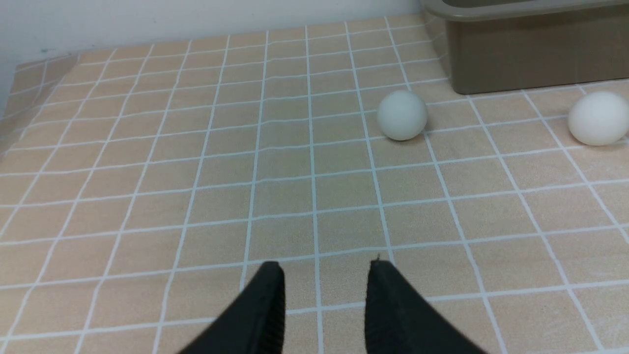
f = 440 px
Depth to the ball seen at <401, 115>, please.
~0.349m
Please report the distance between the lens and point <179, 233>.
~0.322m
Would point <442, 33> be farther from the viewpoint than point <103, 103>?
No
How much distance lies between the ball seen at <401, 115> and point <103, 103>, point to point?
~0.312m
Is the camera more than 0.7m away from point <186, 276>?
No
For the log: distance between point <186, 276> and point <204, 62>?
~0.295m
